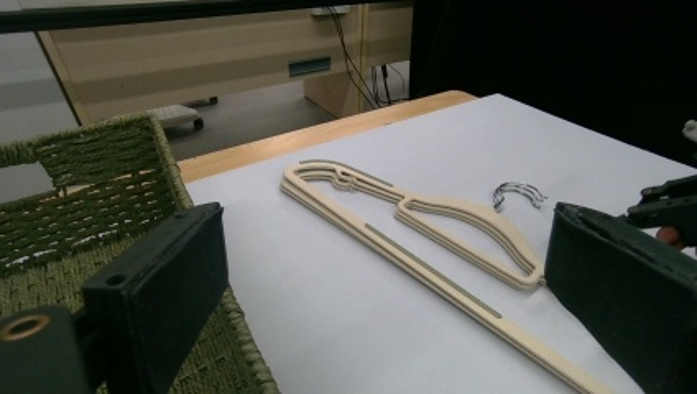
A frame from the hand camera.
From the lens, the basket near (84, 187) is about 0.316 m away.
The depth gap between the spot at pixel (635, 365) and the farther spot at pixel (33, 82) is 0.998 m.
The segment joining the spot at pixel (635, 365) and the basket near (84, 187) has a length of 0.384 m.
The spot at pixel (78, 107) and the spot at pixel (628, 166) are 1.517 m apart.
